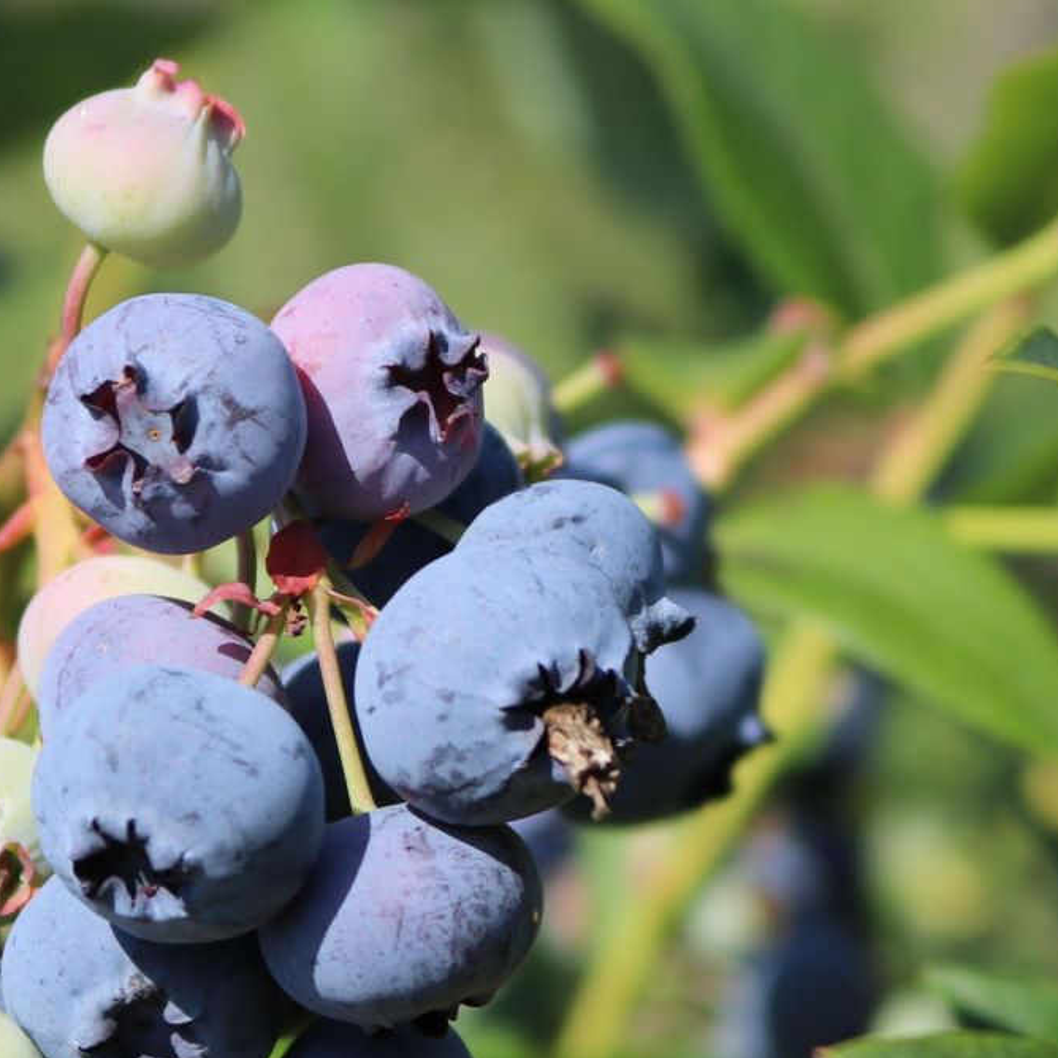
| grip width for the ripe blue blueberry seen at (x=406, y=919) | 1.4 centimetres |
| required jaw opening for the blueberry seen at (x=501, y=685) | 1.5 centimetres |
